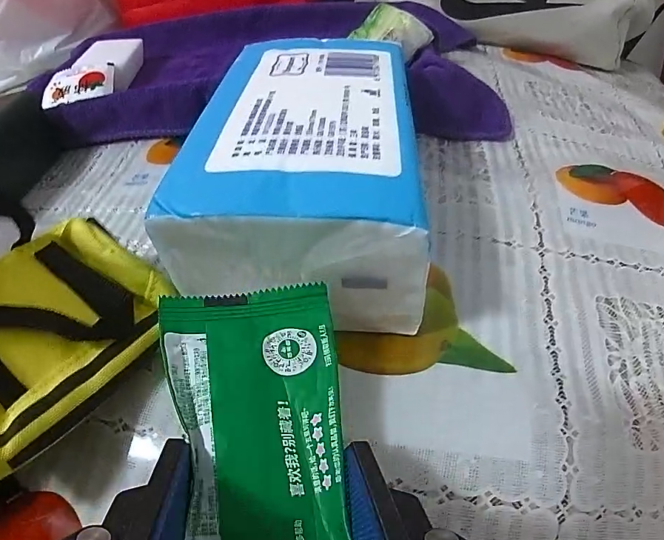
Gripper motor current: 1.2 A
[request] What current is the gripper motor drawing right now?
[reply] 1.2 A
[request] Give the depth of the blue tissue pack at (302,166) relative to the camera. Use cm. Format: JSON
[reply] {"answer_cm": 14.3}
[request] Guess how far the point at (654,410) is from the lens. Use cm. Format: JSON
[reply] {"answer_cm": 13.6}
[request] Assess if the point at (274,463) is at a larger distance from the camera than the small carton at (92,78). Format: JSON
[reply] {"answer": false}
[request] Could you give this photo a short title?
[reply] Gripper at a Cluttered Table
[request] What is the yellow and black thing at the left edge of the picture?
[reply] It looks like a fabric item, perhaps a bag or pouch, in yellow with black straps.
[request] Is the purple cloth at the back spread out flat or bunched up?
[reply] Partly bunched up
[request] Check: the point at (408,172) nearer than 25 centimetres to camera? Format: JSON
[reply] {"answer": true}
